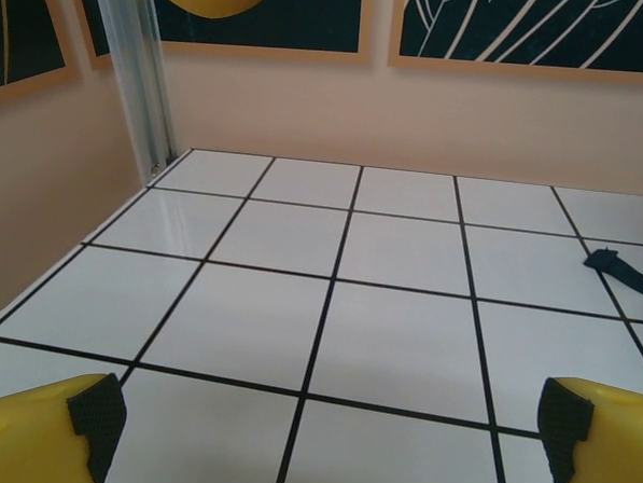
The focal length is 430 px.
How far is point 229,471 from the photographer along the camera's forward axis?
194mm

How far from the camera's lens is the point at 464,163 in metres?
0.47

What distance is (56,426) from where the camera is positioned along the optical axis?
0.240 ft

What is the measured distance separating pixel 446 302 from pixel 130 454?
0.21 meters

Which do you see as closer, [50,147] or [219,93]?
[50,147]

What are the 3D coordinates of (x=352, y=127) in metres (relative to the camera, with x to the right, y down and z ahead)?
(0.035, -0.125, 0.471)

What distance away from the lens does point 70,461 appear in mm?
77

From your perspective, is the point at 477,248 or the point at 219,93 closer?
the point at 477,248

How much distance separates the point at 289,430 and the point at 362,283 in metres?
0.12

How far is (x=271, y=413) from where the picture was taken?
0.22m

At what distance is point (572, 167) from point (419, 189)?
171 mm

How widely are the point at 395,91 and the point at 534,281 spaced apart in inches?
9.55

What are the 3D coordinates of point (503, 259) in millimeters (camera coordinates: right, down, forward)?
(144, 14, 335)

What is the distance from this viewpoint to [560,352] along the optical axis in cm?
25.8

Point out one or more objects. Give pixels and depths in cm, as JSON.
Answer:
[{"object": "dark strap", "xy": [631, 274], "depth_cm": 31.8}]

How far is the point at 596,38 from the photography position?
0.39 m

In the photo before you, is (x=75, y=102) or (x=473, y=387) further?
(x=75, y=102)

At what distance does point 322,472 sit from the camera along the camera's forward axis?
0.641 ft
